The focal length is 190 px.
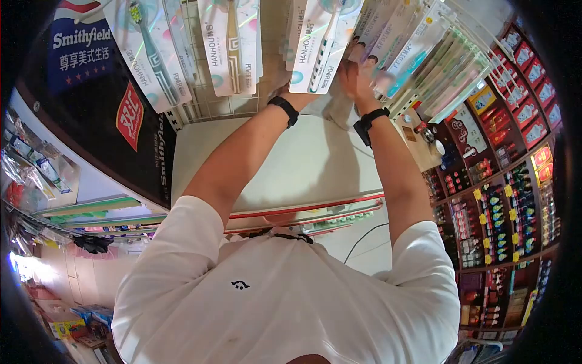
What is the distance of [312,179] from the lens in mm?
491

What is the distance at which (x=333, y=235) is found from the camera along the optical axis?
150.1 cm

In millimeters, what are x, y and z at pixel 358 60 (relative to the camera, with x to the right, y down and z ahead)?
(162, -255, 328)

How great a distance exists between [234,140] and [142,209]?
0.39 meters

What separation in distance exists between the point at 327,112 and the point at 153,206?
623mm

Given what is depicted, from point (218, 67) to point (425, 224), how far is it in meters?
0.40

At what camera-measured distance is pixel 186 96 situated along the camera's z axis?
24.7cm

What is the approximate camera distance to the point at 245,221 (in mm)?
646

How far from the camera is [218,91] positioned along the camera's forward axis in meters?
0.26

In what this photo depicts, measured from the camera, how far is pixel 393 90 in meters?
0.28

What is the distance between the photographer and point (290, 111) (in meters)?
0.35

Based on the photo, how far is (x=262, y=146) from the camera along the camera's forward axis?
0.33 meters

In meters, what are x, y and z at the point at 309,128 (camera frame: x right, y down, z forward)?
(0.073, -0.143, 0.544)

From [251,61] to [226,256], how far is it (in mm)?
299

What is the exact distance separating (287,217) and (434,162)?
1.58 meters

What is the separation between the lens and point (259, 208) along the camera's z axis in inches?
17.82

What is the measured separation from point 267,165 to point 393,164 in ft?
1.01

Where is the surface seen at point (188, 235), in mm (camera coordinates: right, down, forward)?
(-122, 75, 205)
